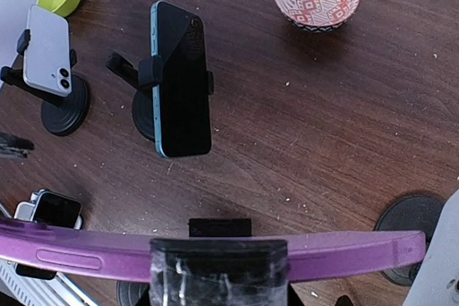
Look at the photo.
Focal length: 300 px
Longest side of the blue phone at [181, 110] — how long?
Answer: 0.144 metres
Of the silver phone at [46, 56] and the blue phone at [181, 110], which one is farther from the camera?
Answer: the silver phone
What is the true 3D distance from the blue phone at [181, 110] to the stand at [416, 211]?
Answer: 0.293 metres
